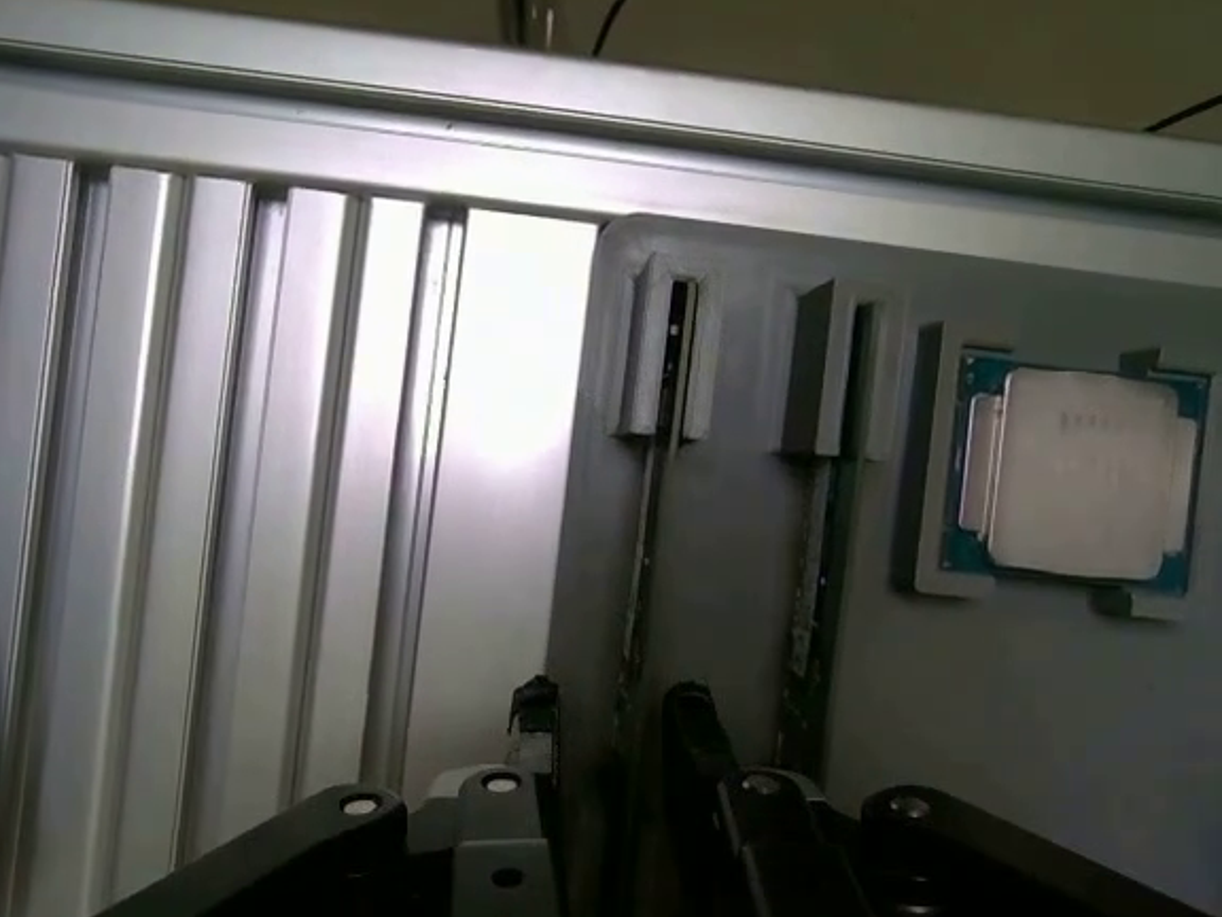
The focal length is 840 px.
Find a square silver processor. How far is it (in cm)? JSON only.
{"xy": [1078, 476], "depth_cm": 17.0}
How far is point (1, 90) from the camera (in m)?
0.18
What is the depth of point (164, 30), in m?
0.18
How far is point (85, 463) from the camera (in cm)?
18.4
